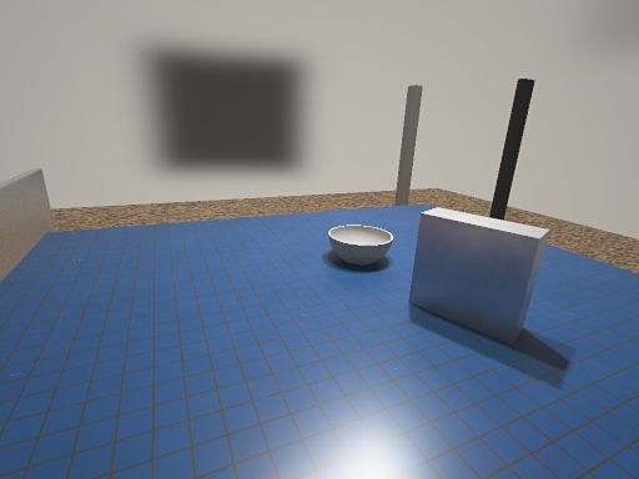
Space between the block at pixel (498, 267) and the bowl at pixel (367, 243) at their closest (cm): 7 cm
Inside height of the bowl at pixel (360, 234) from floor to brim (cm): 3 cm
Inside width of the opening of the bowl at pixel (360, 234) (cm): 9 cm
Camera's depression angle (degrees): 19 degrees
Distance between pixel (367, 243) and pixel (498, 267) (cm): 23 cm
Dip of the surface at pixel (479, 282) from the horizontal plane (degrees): 90 degrees
